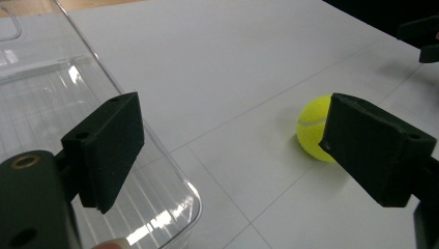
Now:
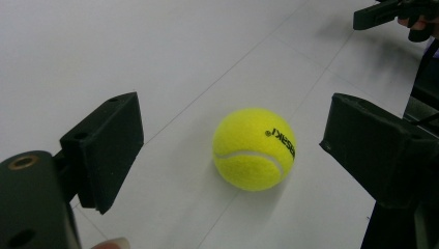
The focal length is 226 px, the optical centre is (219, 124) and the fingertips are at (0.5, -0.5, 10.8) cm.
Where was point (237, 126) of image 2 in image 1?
[319, 105]
